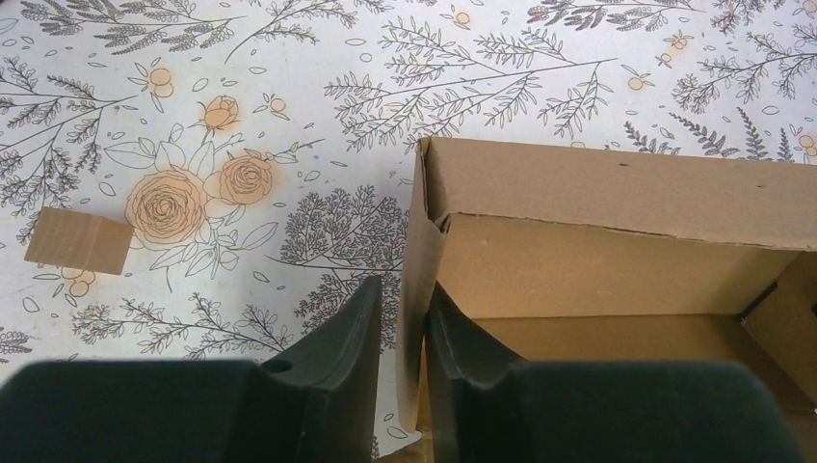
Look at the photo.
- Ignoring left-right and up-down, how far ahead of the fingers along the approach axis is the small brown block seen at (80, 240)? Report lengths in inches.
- Still 1.1 in.
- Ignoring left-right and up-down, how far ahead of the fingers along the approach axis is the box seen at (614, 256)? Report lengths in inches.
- Still 0.9 in.
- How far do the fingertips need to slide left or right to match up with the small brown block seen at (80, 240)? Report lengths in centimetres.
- Close to 13.9 cm to the left.
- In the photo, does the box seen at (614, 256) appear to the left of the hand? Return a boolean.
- False
